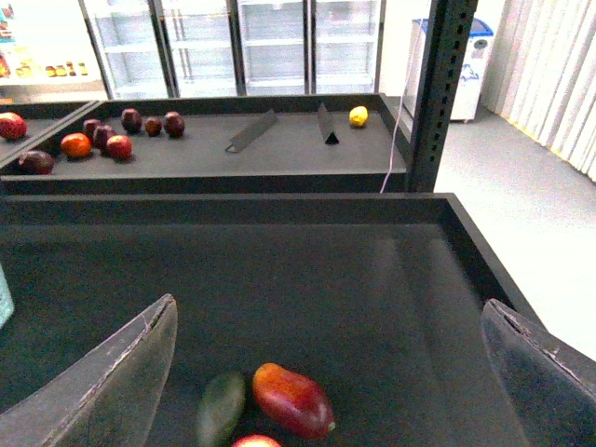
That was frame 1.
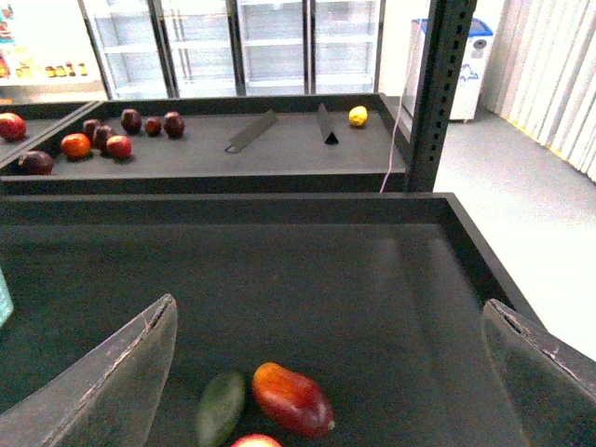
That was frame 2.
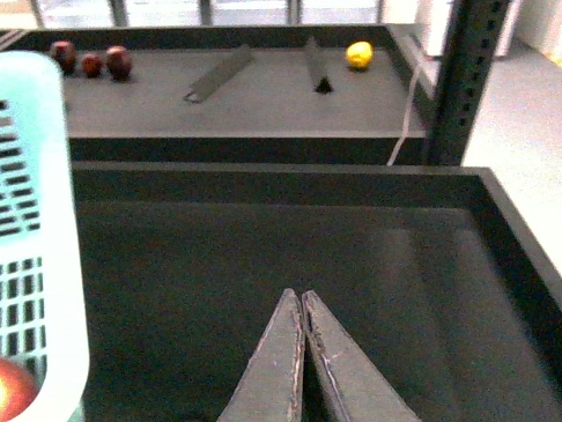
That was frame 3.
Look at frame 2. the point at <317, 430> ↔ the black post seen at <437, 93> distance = 0.623 m
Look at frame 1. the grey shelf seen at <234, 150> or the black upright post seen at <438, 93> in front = The black upright post
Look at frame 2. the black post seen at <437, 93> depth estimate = 0.713 m
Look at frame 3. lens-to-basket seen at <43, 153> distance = 0.270 m
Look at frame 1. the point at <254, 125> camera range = 1.342 m
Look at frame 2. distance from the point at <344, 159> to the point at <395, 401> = 0.777 m
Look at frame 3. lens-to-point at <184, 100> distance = 1.132 m
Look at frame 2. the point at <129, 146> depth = 1.181 m
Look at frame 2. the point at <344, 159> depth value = 1.132 m
